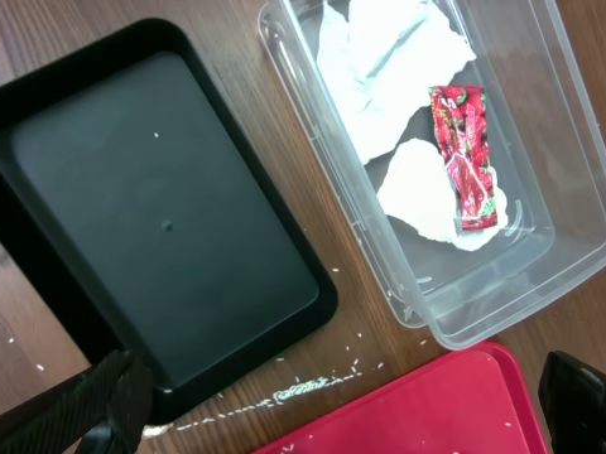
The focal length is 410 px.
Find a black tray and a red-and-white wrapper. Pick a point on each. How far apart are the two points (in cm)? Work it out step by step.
Black tray: pixel (149, 213), depth ≈ 34.0 cm
Red-and-white wrapper: pixel (463, 158), depth ≈ 37.4 cm
Difference across the image ≈ 27.6 cm
Depth difference = 37.4 - 34.0 = 3.4 cm
Distance = √(difference across the image² + depth difference²) = √(27.6² + 3.4²) = 27.8 cm
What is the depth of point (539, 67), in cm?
33.5
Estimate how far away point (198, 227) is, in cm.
34.9
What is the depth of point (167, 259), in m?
0.34
